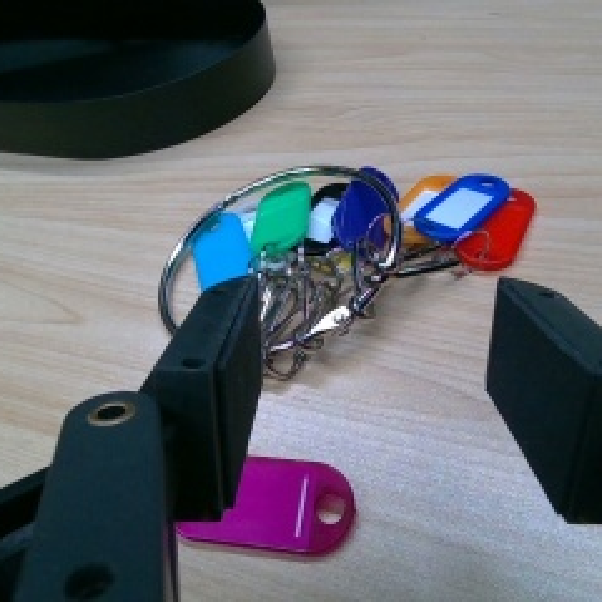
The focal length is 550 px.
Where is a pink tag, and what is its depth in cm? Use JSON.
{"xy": [292, 515], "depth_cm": 12.9}
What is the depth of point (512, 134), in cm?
24.4
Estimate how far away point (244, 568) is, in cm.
12.8
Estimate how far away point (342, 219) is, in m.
0.19
